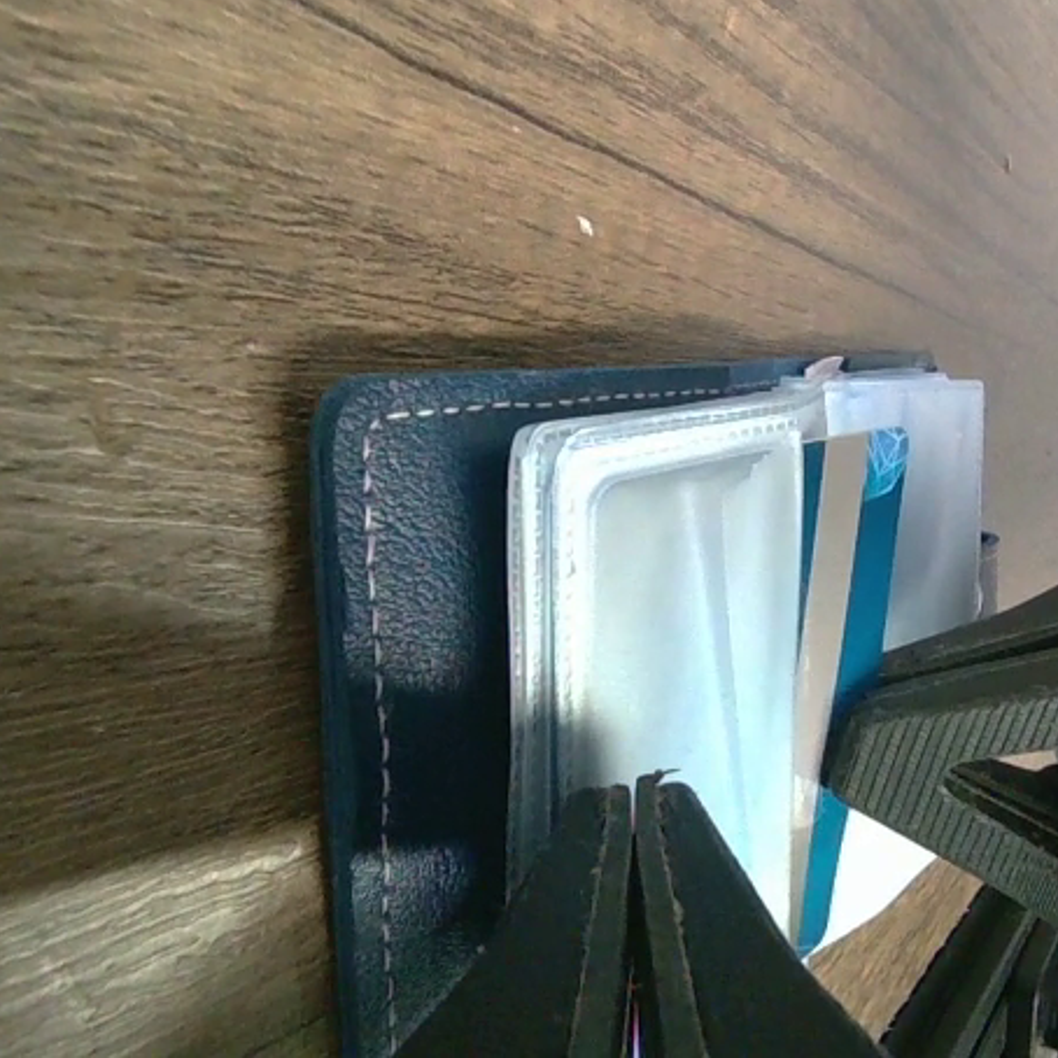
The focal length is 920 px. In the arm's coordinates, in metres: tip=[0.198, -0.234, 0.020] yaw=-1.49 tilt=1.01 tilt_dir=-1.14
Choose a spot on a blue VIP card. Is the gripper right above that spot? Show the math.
Blue VIP card: at (858, 544)
Spot straight below the gripper: (527, 805)
Offset right in the image ≈ 0.045 m
Offset up in the image ≈ 0.025 m
Image right, in the arm's axes = (cos(yaw), sin(yaw)) = (cos(-1.49), sin(-1.49)) = (0.081, -0.997)
Image up, in the arm's axes = (-sin(yaw), cos(yaw)) = (0.997, 0.081)
Move = offset right · image right + offset up · image up = 0.045 · (0.081, -0.997) + 0.025 · (0.997, 0.081) = (0.029, -0.043) m
Goal = tip + move = (0.198, -0.234) + (0.029, -0.043) = (0.227, -0.277) m
Distance to move = √(0.029² + (-0.043)²) = 0.052 m
Lined up (within 0.02 m)? 0.052 ≥ 0.02, so no
